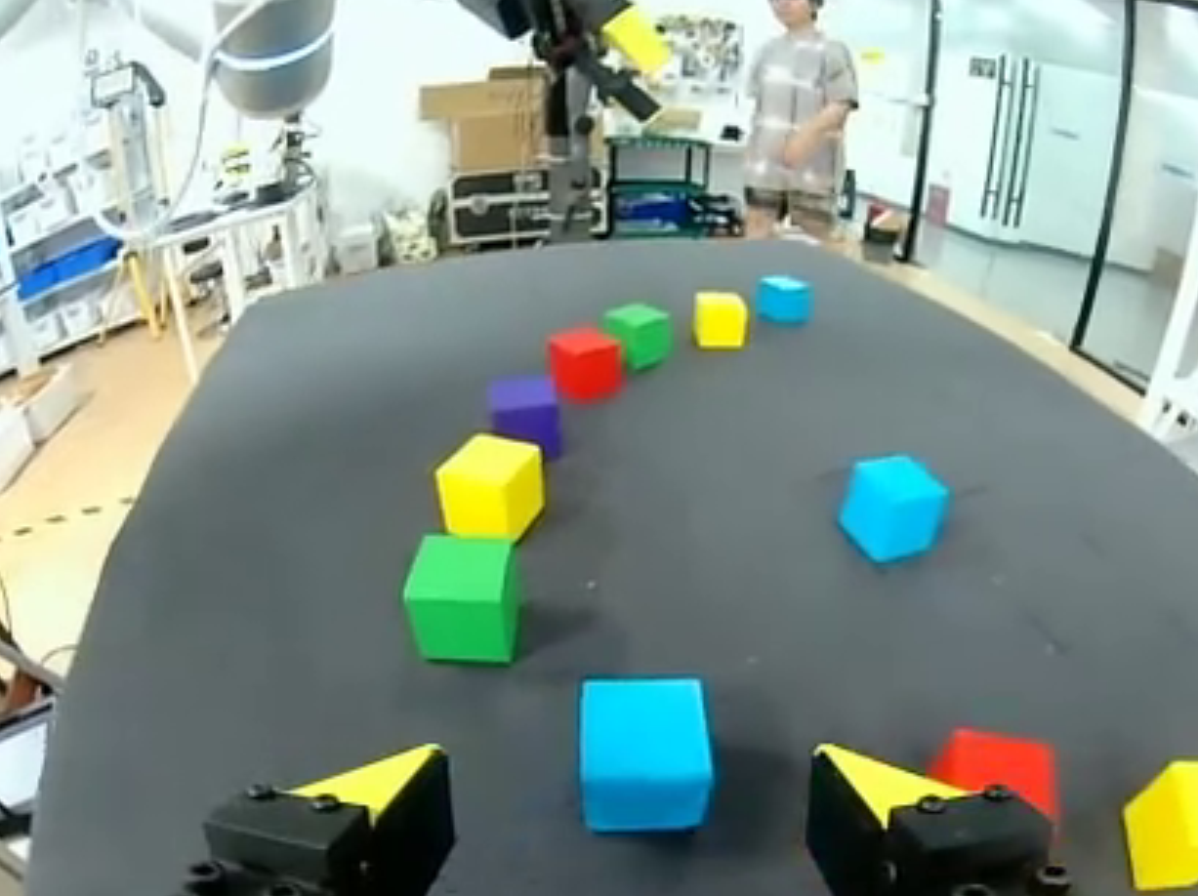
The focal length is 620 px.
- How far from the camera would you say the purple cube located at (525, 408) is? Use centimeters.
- 26.6 cm
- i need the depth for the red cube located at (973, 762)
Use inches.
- 5.2 in
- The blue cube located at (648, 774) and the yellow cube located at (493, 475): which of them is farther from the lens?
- the yellow cube
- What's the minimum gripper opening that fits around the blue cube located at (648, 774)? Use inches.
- 1.1 in
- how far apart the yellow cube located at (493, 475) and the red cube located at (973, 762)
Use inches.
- 7.1 in
